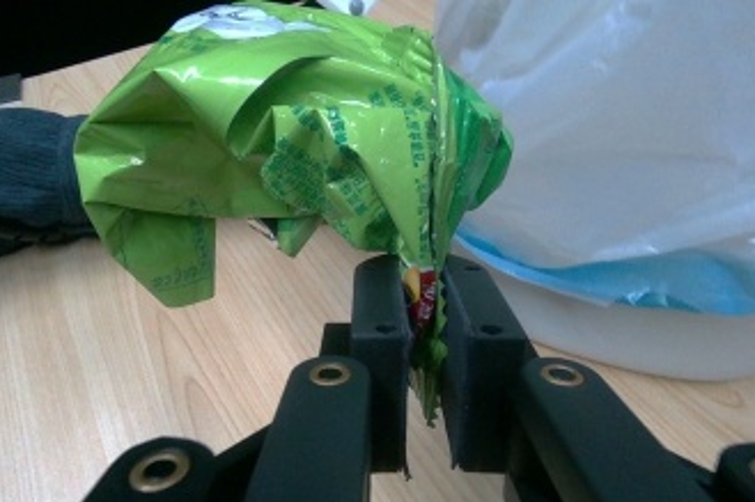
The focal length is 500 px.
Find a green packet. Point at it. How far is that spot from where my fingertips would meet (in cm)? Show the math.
Where the fingertips would meet: pixel (405, 303), depth ≈ 11.2 cm
Green packet: pixel (290, 115), depth ≈ 9.0 cm
Forward = object depth - fingertip depth = 9.0 - 11.2 = -2.2 cm
Right of the fingertips ≈ -2.3 cm
Down from the fingertips ≈ -3.5 cm
Straight-line distance = √(forward² + right² + down²) = √((-2.2)² + (-2.3)² + (-3.5)²) = 4.7 cm
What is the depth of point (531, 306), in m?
0.239
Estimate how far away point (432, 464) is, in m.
0.226
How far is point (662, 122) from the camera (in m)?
0.135
